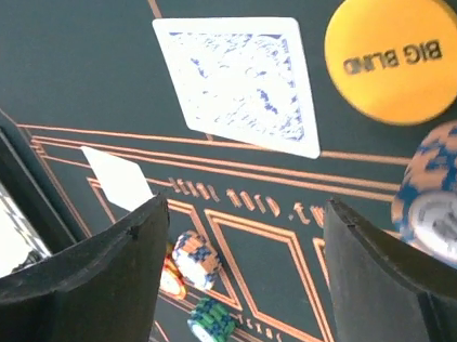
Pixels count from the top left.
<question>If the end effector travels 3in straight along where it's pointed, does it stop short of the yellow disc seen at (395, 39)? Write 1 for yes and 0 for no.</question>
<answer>0</answer>
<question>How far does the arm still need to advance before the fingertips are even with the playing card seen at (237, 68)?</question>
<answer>approximately 72mm</answer>
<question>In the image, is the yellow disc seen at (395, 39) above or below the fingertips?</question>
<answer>above</answer>
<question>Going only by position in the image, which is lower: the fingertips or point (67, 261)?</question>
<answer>point (67, 261)</answer>
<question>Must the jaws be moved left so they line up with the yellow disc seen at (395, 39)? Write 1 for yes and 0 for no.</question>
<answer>0</answer>
